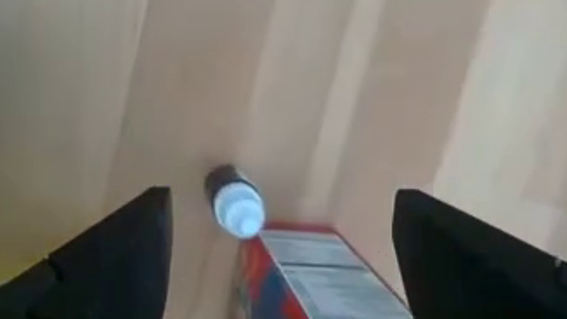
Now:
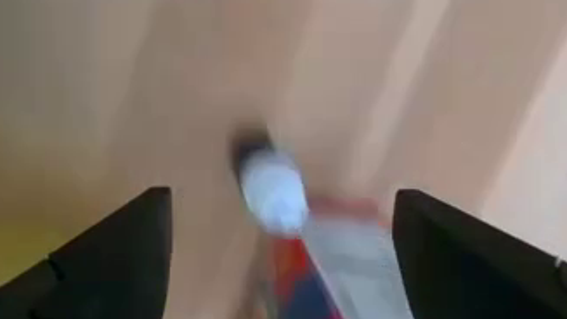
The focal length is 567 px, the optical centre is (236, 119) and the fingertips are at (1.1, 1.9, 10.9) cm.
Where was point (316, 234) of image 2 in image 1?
[278, 247]
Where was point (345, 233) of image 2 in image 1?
[304, 248]
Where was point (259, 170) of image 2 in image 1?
[230, 199]
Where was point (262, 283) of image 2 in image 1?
[238, 290]
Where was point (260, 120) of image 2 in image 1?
[227, 160]
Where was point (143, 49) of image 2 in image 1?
[127, 110]
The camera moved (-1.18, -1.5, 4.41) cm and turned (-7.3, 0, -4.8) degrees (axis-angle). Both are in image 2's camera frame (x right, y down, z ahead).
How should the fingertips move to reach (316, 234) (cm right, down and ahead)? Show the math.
Same point in image 1: (278, 247)
Lens distortion: small
Corrected for the turn = (278, 247) rotated by (7.3, 0, 4.8) degrees = (269, 176)
Shift in y = 176 − 234 = -58 px
Pixels from centre = 176 − 119 = 57 px
Depth = (focal length × move down − pixels from centre × move ahead) ÷ shift = (567 × (-1.5) − 57 × 4.41) ÷ (-58) = (-850.5 − 251.37) ÷ (-58) = -1101.87 ÷ (-58) = 19.0 cm
Right of the camera = (x − centre x) × depth ÷ focal length = (316 − 236) × 19.0 ÷ 567 = 2.7 cm
Down from the camera = (y − centre y) × depth ÷ focal length = (234 − 119) × 19.0 ÷ 567 = 3.9 cm
From the fingertips = (right, down, depth) − fingertips = (2.7, 3.9, 19.0) − (1.1, 1.9, 10.9) = (1.6, 2.0, 8.1) cm
Between the fingers? no
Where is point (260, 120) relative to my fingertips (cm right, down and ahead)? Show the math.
Same point in image 1: (227, 160)
Lens distortion: small
Corrected for the turn = (227, 160) rotated by (7.3, 0, 4.8) degrees = (227, 87)
Shift in x = 227 − 260 = -33 px
Pixels from centre = 227 − 236 = -9 px
Depth = (focal length × move right − pixels from centre × move ahead) ÷ shift = (567 × (-1.18) − (-9) × 4.41) ÷ (-33) = (-669.06 − (-39.69)) ÷ (-33) = -629.37 ÷ (-33) = 19.1 cm
Right of the camera = (x − centre x) × depth ÷ focal length = (260 − 236) × 19.1 ÷ 567 = 0.8 cm
Down from the camera = (y − centre y) × depth ÷ focal length = (120 − 119) × 19.1 ÷ 567 = 0.0 cm
From the fingertips = (right, down, depth) − fingertips = (0.8, 0.0, 19.1) − (1.1, 1.9, 10.9) = (-0.3, -1.9, 8.2) cm
Between the fingers? no
